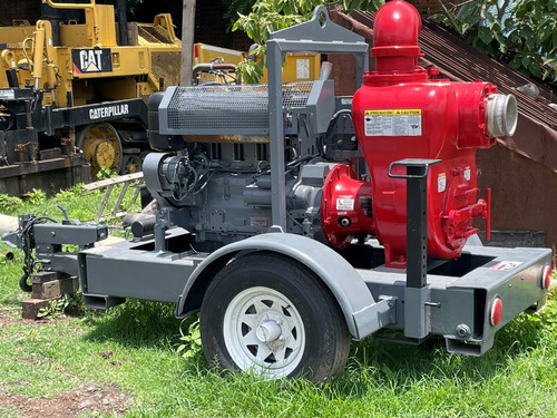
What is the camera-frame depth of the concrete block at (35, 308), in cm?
578.1
